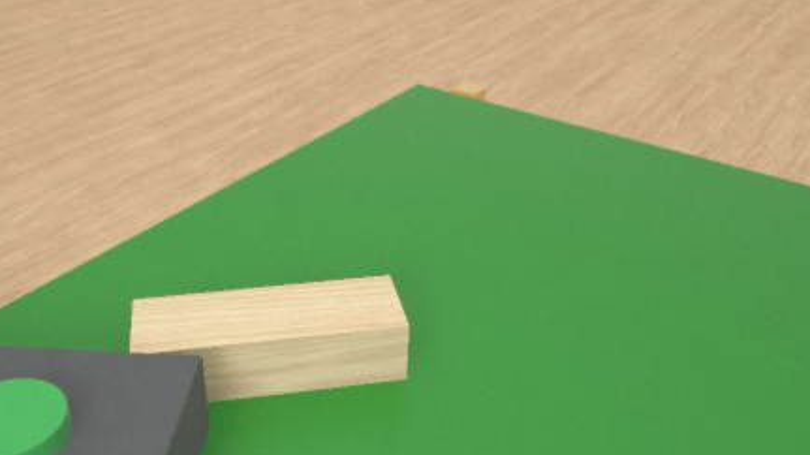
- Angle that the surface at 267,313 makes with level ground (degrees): 0°
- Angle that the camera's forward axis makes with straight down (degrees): 60°
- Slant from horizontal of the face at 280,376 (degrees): 90°
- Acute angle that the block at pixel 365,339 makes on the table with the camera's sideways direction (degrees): 13°
